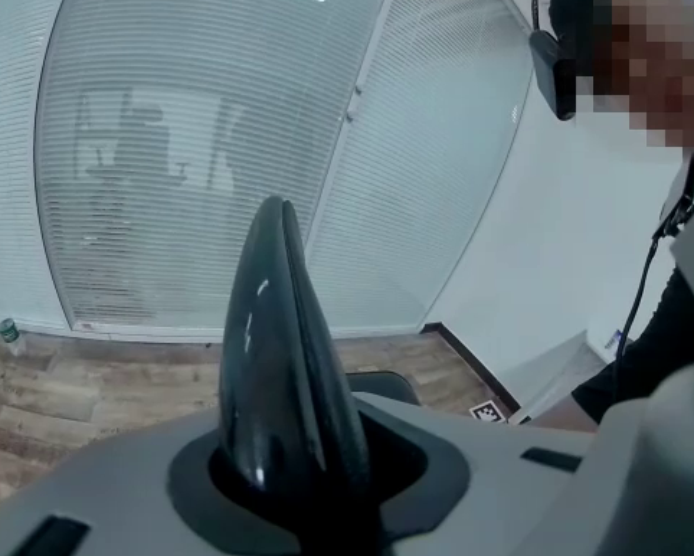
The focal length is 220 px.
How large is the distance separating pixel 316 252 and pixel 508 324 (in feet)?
4.798

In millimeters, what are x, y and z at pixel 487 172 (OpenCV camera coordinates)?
(914, -679, 1244)

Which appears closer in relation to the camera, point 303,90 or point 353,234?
point 303,90

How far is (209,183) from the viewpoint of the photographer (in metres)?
0.650

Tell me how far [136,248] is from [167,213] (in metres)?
0.199

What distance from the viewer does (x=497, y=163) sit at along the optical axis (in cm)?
125.2

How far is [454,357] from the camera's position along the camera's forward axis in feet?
5.428

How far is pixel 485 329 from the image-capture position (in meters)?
1.542

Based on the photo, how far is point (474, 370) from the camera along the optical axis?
5.259 feet

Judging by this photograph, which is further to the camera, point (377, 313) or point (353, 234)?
point (377, 313)

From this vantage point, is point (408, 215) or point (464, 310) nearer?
point (408, 215)

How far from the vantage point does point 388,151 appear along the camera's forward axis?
0.889 meters

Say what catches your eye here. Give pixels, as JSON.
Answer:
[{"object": "black blade", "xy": [282, 353]}]

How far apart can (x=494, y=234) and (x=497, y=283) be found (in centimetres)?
34.7

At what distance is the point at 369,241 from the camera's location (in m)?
1.088

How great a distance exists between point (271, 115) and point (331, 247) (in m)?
0.592

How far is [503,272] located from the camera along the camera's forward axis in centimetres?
142.6

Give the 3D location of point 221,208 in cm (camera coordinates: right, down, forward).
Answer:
(-46.1, -26.9, 70.9)
